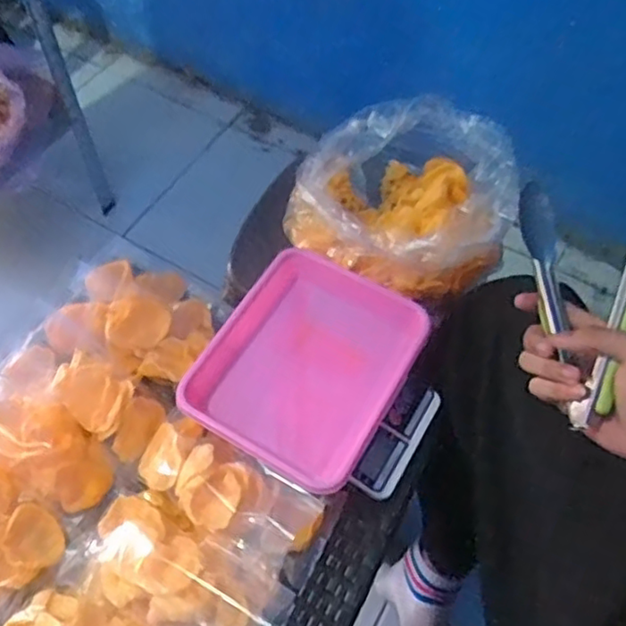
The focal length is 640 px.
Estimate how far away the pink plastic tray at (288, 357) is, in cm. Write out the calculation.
Opposite edges: (359, 276), (250, 456)
True span ≈ 21.1 cm
Span in the image = √((359 - 250)² + (456 - 276)²) = 210 px
Distance = focal length × true span / span in the image = 640 × 21.1 / 210 = 64.3 cm
